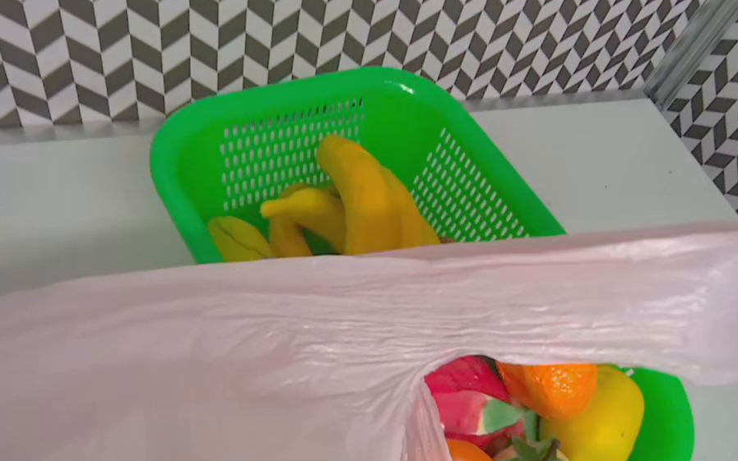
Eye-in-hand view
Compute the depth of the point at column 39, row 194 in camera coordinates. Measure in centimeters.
46.3 centimetres

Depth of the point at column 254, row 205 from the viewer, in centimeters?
49.2 centimetres

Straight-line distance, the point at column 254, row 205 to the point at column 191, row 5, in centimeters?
16.5 centimetres

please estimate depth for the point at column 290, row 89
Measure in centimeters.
46.5 centimetres

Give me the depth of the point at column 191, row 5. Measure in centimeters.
50.7 centimetres

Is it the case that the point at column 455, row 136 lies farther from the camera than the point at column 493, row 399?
yes

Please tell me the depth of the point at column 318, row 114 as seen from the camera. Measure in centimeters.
48.4 centimetres

